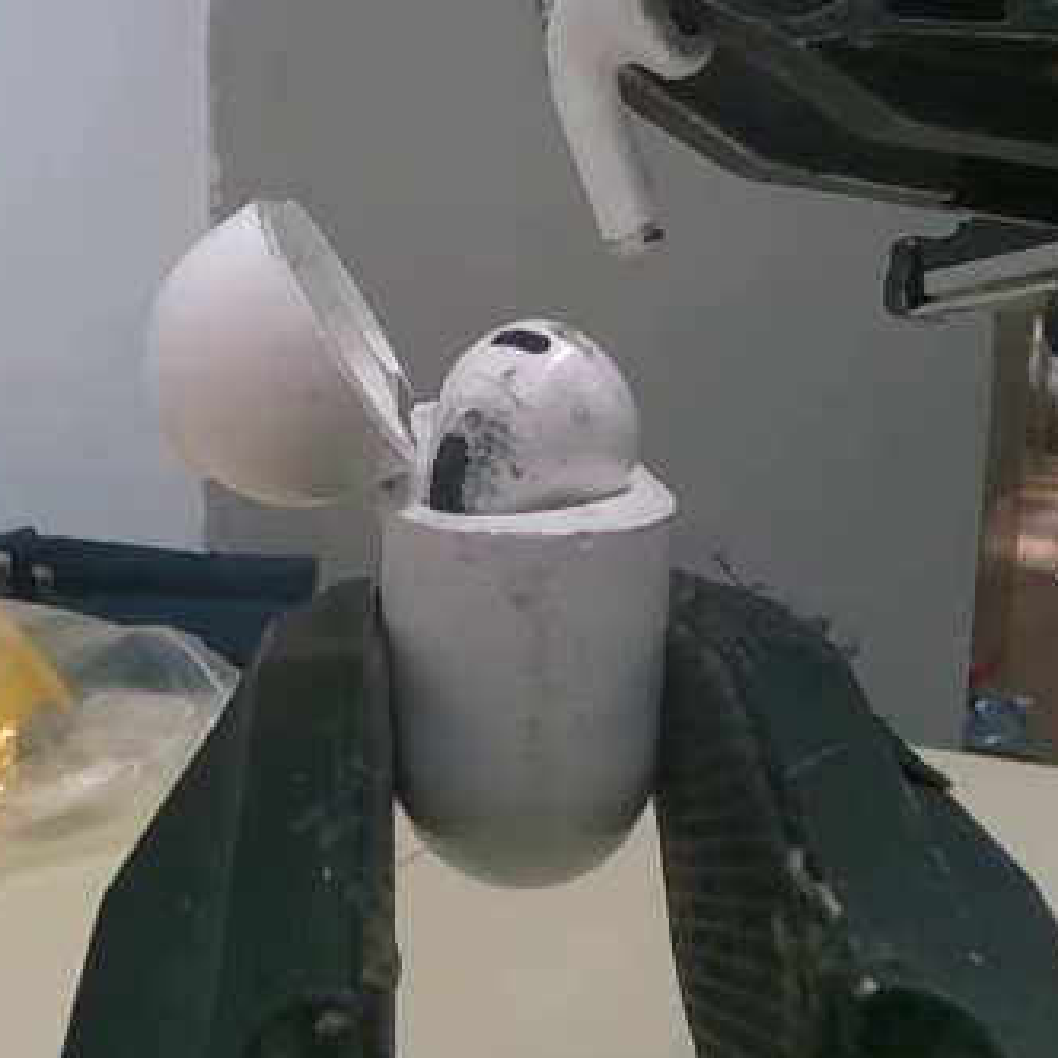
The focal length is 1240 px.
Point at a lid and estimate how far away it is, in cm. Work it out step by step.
Location: (275, 380)
Opposite edges: (203, 241), (331, 498)
Size in the image = √((331 - 203)² + (498 - 241)²) = 287 px
True size ≈ 2.0 cm
Distance from the camera = focal length × true size / size in the image = 1240 × 2.0 / 287 = 8.6 cm
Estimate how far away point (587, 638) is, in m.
0.08
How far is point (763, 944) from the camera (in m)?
0.07
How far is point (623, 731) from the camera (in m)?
0.08
